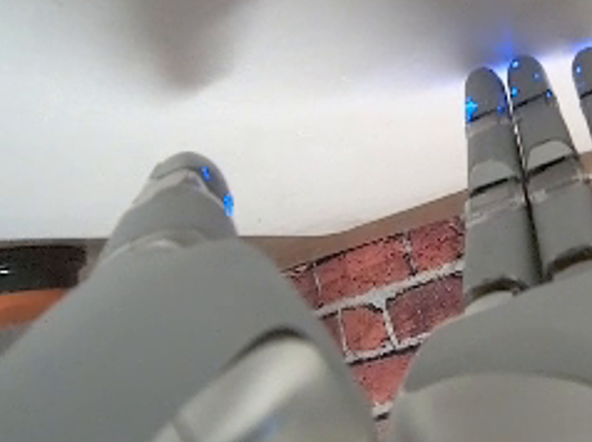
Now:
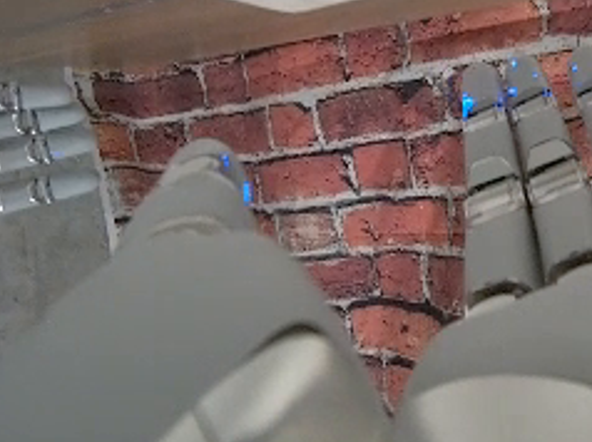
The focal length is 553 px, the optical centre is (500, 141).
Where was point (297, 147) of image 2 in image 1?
[370, 350]
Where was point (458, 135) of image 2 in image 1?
hidden
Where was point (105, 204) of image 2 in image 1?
hidden
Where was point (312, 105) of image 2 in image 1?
[381, 305]
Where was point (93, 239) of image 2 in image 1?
out of view
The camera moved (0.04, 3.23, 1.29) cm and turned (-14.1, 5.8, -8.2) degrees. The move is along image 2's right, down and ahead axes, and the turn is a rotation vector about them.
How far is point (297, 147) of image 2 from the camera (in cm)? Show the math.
Same point in image 1: (370, 350)
Lens distortion: small, but non-square pixels can throw off triangulation
Estimated depth: about 79.1 cm
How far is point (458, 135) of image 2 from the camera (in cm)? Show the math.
Same point in image 1: hidden, so can't triangulate
Estimated depth: about 67.4 cm
